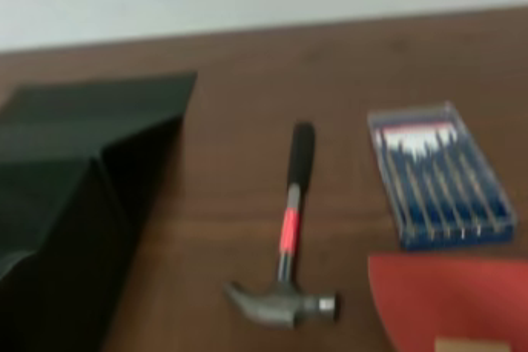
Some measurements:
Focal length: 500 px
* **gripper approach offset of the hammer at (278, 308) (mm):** 125
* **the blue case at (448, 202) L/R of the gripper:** right
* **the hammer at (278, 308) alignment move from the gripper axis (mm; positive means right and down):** -1, 133
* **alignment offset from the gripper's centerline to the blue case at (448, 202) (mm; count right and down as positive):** 107, 113
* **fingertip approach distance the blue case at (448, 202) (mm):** 195
